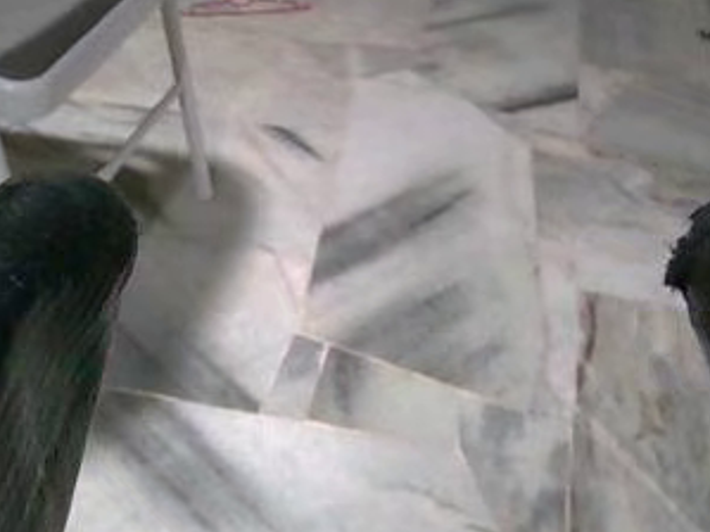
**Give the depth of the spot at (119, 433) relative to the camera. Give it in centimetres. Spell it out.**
One hundred two centimetres.

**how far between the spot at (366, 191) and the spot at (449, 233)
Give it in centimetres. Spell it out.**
Fourteen centimetres.

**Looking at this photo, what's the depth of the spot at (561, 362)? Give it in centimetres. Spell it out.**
One hundred twenty centimetres.

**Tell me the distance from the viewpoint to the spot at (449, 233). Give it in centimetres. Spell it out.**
One hundred thirty-five centimetres.

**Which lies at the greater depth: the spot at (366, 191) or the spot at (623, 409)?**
The spot at (366, 191).

